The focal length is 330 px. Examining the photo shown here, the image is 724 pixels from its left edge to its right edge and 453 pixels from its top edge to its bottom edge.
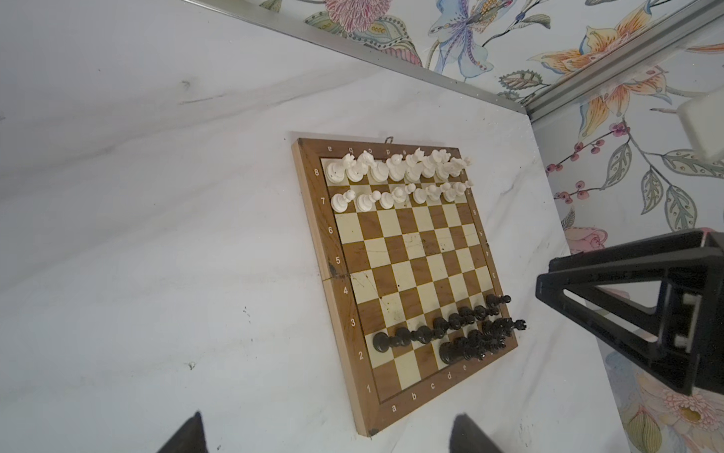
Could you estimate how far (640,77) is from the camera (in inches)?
24.07

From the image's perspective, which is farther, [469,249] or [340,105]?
[469,249]

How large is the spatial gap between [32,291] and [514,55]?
66.3cm

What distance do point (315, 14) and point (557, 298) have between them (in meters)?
0.37

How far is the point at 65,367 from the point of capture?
16.8cm

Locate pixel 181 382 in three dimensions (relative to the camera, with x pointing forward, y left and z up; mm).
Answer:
(201, 117, -95)

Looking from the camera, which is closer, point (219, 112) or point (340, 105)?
point (219, 112)

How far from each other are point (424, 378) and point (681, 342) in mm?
179

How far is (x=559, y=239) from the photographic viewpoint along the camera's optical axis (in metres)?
0.59

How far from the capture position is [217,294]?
23.0cm

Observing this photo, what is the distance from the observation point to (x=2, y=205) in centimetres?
17.2

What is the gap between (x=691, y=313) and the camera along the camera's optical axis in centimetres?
17.7

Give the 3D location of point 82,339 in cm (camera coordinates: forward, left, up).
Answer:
(17.6, 16.4, -6.1)

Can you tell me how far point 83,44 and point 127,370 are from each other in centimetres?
21.2

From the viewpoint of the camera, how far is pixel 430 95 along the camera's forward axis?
1.568ft

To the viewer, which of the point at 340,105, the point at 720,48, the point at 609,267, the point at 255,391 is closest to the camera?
the point at 609,267

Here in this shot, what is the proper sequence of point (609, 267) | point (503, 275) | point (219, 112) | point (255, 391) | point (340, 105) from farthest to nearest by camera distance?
point (503, 275) > point (340, 105) > point (219, 112) > point (255, 391) > point (609, 267)

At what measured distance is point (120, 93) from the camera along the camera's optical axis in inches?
9.05

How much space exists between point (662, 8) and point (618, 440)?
23.47 inches

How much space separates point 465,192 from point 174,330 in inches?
13.90

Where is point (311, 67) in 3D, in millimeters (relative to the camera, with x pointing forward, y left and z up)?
(354, 55, 153)

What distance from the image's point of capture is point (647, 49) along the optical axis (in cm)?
58.5

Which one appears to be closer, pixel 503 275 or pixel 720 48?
pixel 503 275
